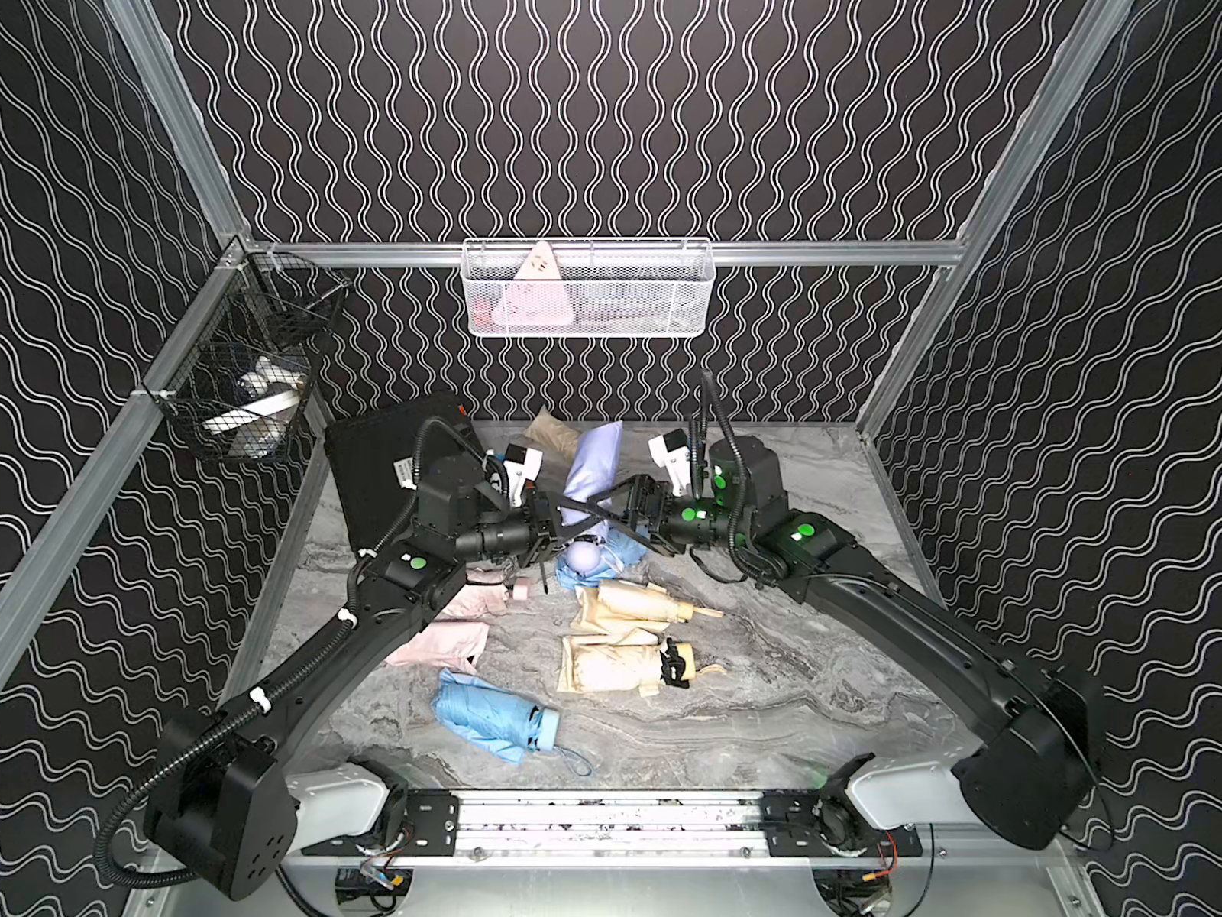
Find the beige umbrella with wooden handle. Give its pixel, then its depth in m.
(593, 663), 0.858 m
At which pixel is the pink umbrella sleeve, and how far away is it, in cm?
(458, 645), 87.3 cm
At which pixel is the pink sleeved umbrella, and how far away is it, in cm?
(472, 600), 92.7 cm
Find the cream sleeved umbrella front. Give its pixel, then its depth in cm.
(617, 606), 92.3 cm
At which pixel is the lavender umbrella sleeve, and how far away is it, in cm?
(596, 458), 74.2 cm
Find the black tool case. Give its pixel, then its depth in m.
(415, 437), 0.596 m
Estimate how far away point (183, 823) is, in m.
0.424
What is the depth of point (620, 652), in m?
0.870
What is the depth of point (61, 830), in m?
0.612
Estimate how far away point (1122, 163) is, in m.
0.693
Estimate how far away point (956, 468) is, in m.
0.981
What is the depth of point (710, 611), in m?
0.947
